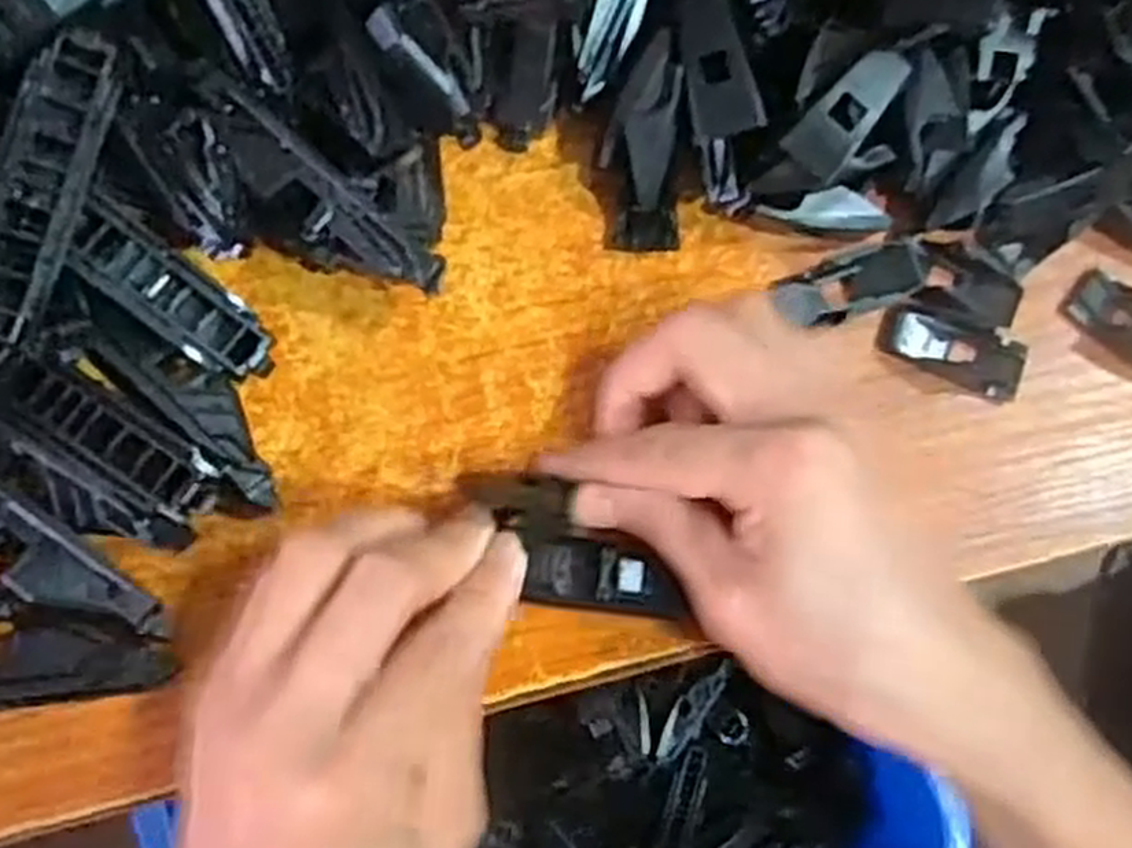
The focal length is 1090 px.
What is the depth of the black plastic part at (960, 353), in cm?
32.2
